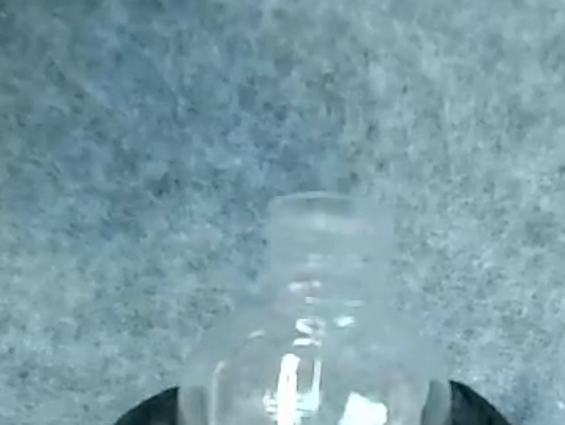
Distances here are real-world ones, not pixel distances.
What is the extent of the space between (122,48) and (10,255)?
5.0cm

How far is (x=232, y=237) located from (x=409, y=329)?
0.044 m

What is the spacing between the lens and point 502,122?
0.470 ft

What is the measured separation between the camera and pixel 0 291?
15.7 centimetres

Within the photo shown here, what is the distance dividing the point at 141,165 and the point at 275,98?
0.031 m

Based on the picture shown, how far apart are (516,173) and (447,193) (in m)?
0.015

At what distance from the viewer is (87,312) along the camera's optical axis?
0.518 ft

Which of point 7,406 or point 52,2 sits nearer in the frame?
point 52,2

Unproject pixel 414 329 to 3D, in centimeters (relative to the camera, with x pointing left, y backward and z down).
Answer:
(-2.9, -15.6, 2.6)

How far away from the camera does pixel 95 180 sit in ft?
0.492

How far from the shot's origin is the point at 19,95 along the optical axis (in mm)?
146

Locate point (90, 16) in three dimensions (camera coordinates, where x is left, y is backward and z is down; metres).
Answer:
(0.036, -0.142, -0.037)

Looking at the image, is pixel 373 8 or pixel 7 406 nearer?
pixel 373 8

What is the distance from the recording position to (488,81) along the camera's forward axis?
141 millimetres

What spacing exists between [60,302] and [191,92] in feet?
0.178

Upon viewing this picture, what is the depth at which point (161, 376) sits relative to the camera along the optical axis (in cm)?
16.1

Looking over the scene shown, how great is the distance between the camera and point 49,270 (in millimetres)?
156

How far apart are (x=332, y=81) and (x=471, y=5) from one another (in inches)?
1.18

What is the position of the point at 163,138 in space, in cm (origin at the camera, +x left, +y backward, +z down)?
(2.4, -14.7, -1.5)

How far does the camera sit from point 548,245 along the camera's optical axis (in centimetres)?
15.0
